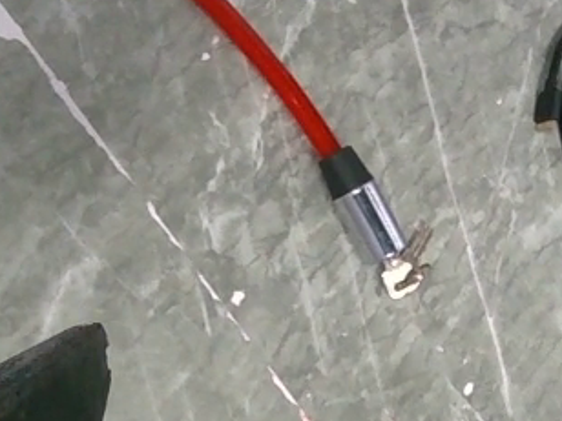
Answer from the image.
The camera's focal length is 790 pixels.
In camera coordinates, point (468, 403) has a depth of 42.8 cm.
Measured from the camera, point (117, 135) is 38.6 cm away.
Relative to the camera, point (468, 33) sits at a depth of 46.9 cm.
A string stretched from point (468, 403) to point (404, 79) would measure 18.7 cm.
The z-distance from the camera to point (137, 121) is 39.0 cm.
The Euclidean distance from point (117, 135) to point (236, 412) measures 14.4 cm.
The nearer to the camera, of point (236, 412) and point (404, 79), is point (236, 412).
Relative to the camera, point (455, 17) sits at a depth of 46.8 cm.
